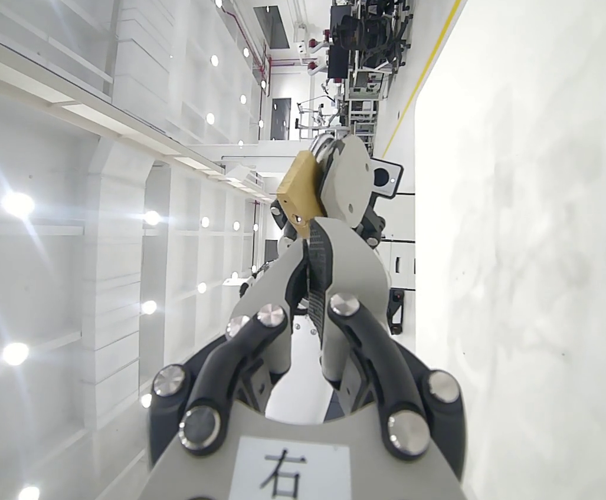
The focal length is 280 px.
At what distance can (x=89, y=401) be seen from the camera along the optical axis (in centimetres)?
367.4

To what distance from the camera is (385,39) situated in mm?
4620

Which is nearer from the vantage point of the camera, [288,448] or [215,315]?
[288,448]

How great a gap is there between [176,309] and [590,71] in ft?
19.33

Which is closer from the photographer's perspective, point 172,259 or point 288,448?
point 288,448

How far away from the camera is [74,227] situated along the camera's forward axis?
3.38m

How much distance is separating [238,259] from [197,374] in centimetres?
743.3

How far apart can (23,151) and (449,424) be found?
167.17 inches

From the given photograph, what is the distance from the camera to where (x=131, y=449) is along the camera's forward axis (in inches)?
184.40

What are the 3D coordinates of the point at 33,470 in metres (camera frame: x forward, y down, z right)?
(2.999, 2.649, -3.187)

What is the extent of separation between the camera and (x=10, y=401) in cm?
277.1

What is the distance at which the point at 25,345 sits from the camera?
9.471 feet

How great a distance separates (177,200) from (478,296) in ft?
17.82

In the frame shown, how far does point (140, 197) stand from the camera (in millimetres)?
4346

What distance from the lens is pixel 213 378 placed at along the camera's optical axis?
0.07 meters

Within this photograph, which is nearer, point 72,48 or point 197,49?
point 72,48

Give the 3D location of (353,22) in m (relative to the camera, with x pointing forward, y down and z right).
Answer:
(4.896, -4.175, 0.950)

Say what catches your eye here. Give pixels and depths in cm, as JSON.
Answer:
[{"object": "lock", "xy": [299, 196], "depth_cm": 18.2}]
